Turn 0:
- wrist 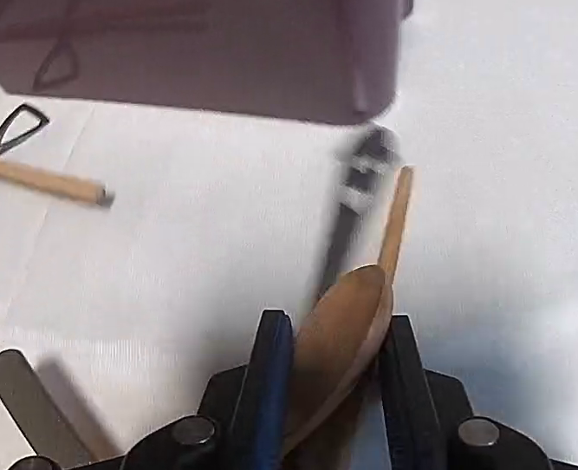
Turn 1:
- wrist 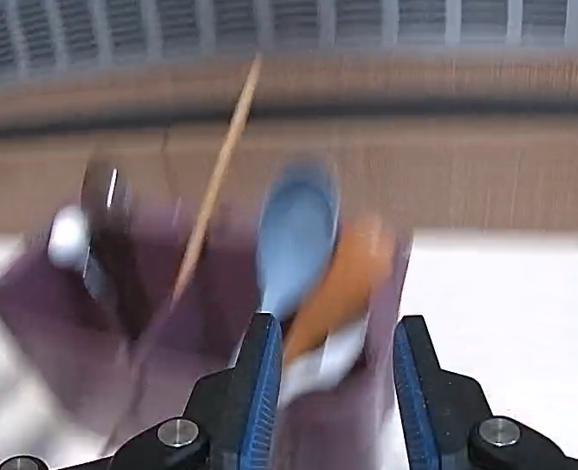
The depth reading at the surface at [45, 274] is 10.2 inches.
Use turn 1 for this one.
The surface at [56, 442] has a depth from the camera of 10.9 inches.
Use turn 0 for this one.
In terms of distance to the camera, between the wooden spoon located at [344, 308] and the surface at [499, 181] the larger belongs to the surface at [499, 181].
